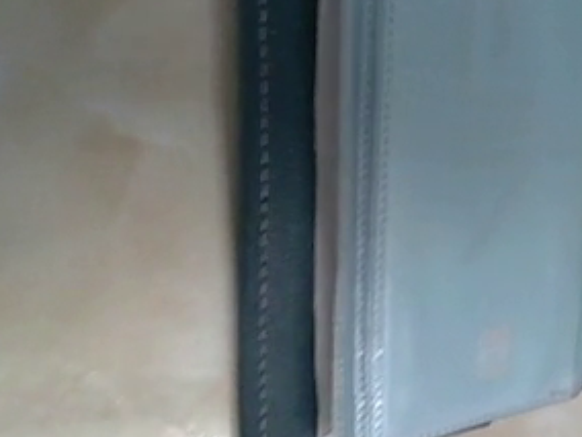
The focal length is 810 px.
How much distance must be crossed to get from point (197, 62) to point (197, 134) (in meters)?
0.01

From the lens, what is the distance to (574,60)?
0.16 m

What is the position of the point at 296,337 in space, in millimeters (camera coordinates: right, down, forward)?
(1, 22, 153)

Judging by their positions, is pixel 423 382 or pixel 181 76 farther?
pixel 423 382

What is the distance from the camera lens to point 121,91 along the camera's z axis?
5.26 inches

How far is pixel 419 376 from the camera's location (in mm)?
158

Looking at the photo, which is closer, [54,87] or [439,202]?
[54,87]

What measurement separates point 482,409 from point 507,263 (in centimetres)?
3.2

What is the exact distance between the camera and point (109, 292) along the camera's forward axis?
0.455 feet

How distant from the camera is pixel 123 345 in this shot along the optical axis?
0.14m

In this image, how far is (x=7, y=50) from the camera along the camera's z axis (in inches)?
4.93

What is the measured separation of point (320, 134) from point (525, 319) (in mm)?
62

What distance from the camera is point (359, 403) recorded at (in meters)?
0.15

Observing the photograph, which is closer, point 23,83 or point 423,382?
point 23,83

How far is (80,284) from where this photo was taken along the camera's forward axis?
13.6 cm

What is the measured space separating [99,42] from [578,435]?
0.487 feet

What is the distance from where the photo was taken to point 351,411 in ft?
0.50

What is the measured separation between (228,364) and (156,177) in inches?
1.46

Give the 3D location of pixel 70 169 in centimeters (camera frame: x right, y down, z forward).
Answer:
(-3.4, -0.8, 13.2)

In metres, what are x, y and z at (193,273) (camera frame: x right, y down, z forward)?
(-0.017, 0.010, 0.145)

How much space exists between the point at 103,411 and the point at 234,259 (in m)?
0.03
